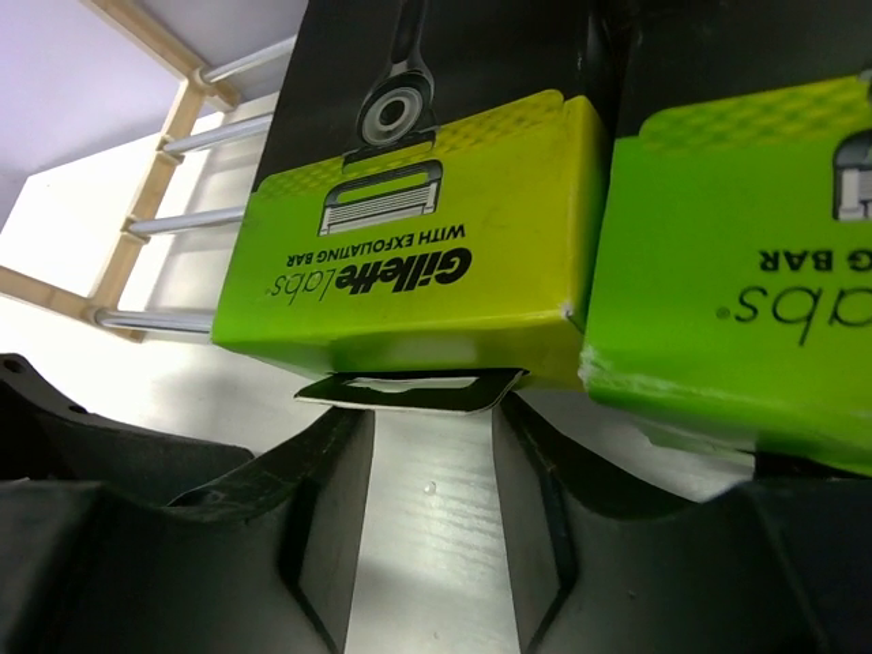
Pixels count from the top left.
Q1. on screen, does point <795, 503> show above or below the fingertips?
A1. Below.

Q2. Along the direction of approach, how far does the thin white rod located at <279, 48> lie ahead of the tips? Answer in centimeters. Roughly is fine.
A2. 24cm.

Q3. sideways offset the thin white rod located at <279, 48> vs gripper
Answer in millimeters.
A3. 87mm to the left.

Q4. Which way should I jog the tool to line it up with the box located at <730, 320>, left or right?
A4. Right.

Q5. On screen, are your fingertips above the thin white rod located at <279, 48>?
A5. No.

